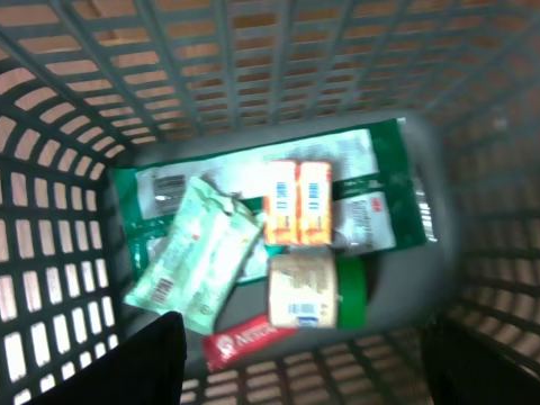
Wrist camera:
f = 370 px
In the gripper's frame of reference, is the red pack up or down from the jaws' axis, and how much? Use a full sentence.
The end-effector-frame vertical offset from the gripper line to the red pack comes out to 20.1 cm down.
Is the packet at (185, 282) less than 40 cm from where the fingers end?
Yes.
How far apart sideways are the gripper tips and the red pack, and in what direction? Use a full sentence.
Lining my fingers up with the red pack takes a sideways move of 4.8 cm to the left.
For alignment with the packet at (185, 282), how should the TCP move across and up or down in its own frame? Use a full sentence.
It's 10.8 cm to the left and 14.3 cm down in the gripper's frame.
